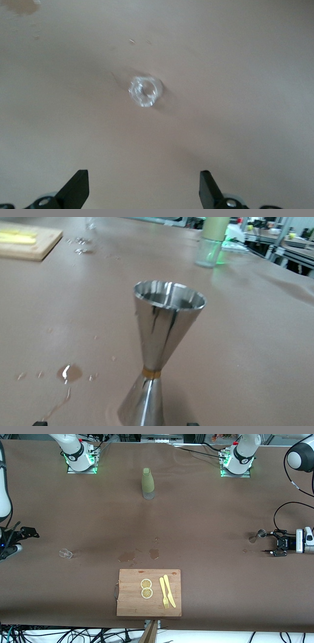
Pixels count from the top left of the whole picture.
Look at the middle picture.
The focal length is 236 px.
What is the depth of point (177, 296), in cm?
16.6
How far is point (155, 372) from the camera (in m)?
0.177
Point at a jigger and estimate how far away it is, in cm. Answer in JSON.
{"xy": [163, 330], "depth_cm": 14.3}
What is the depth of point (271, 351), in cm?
34.6
